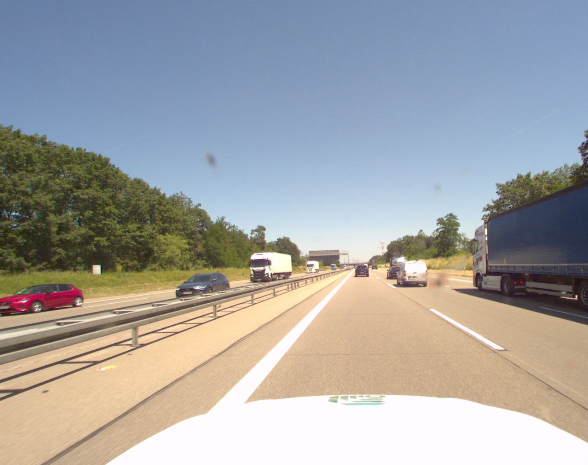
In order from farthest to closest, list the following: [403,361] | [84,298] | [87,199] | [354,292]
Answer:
[87,199]
[84,298]
[354,292]
[403,361]

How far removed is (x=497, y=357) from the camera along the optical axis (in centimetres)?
502

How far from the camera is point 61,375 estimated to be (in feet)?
18.7

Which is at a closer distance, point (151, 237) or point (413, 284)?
point (413, 284)

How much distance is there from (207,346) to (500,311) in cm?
869

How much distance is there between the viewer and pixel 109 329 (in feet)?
20.6

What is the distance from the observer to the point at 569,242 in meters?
10.1

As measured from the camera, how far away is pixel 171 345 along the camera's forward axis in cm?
732

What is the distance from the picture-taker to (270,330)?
8.51 metres

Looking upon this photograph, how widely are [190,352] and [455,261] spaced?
5671 centimetres

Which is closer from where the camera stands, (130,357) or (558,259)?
(130,357)

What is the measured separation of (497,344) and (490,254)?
12873mm

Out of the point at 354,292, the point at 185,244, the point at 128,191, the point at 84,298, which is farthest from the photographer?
the point at 185,244

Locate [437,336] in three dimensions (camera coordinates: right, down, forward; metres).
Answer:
(3.07, 2.17, 6.91)

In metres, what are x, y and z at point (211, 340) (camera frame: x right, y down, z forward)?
(-1.67, 2.28, 7.64)

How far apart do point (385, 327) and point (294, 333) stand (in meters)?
2.19

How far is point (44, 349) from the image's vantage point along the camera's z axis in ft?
16.7

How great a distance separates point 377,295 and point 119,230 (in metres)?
54.4

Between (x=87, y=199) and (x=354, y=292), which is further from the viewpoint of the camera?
(x=87, y=199)

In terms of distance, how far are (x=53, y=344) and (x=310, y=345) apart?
12.6 feet

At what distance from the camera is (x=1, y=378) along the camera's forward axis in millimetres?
5789

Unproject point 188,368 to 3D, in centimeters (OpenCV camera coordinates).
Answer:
(-157, 207, 557)

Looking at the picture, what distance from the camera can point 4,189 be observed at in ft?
139
